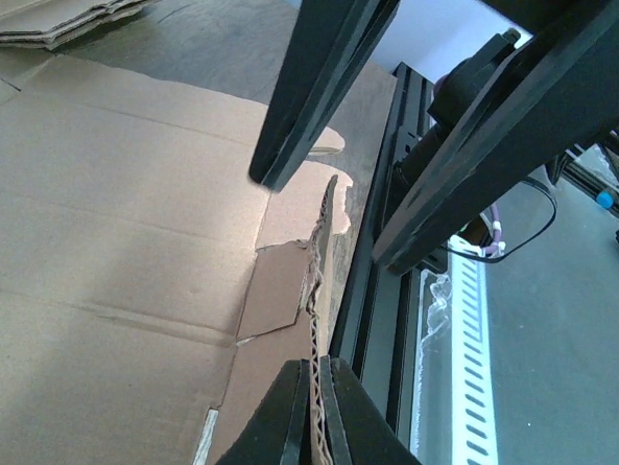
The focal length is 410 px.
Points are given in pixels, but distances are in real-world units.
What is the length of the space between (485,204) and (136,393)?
177 millimetres

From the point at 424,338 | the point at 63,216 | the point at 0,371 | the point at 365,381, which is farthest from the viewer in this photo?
the point at 424,338

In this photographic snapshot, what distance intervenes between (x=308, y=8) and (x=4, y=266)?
7.99 inches

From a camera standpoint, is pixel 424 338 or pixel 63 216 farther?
pixel 424 338

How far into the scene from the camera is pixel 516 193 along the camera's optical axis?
532mm

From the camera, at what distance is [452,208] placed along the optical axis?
0.074 metres

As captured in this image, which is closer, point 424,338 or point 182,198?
point 182,198

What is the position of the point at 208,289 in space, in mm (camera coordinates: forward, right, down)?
(236, -58, 33)

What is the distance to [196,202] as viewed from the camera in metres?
0.275

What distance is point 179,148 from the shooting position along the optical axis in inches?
11.78

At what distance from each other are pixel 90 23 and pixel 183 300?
204 mm

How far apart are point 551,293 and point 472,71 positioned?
0.253 metres

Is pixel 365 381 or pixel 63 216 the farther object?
pixel 365 381

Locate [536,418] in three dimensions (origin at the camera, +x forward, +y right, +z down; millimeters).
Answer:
(302, 171, 140)

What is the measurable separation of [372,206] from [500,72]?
0.873 feet

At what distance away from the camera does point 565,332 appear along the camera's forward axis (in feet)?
1.271

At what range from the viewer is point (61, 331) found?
19.1 cm

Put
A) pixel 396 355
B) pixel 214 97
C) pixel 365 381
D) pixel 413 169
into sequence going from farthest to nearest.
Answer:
pixel 413 169 → pixel 214 97 → pixel 396 355 → pixel 365 381

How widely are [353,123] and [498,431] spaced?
31.8cm

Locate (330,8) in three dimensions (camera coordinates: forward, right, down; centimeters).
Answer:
(6.6, 0.3, -3.6)

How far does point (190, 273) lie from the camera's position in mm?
239

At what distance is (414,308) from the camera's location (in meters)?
0.312

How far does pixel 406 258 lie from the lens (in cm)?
8.2
